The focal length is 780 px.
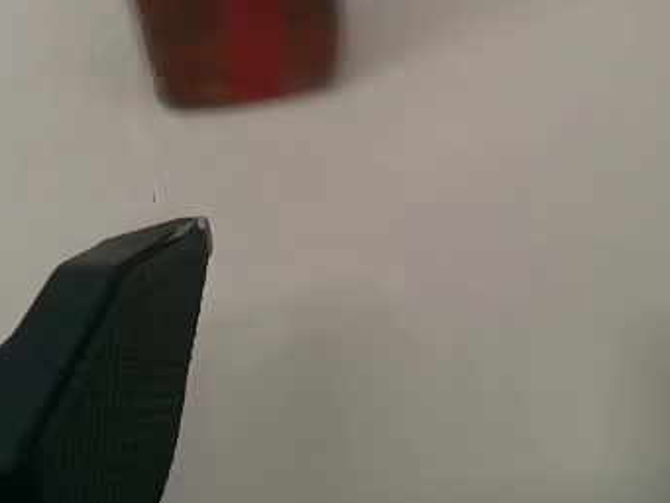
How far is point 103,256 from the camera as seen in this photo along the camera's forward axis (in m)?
0.085

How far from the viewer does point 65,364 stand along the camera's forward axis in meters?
0.067

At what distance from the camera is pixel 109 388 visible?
72 mm

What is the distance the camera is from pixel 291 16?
6.26 inches

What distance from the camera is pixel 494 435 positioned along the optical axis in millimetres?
112

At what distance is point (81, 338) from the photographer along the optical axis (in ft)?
0.228

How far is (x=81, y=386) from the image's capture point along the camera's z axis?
0.067m

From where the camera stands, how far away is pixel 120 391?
0.075 metres

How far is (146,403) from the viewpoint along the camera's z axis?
0.080 m
